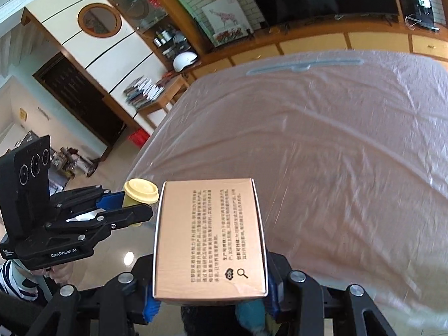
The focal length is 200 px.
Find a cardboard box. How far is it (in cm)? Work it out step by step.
Pixel: (210, 252)
Opposite edges: (154, 244), (264, 240)
Span in pixels = sqrt((264 - 154)^2 + (244 - 240)^2) = 110 px
True span ≈ 4.2 cm
Depth = focal length * true span / span in pixels = 200 * 4.2 / 110 = 7.6 cm
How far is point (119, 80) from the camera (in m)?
1.714
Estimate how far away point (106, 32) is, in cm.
146.6
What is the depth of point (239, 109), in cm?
35.3
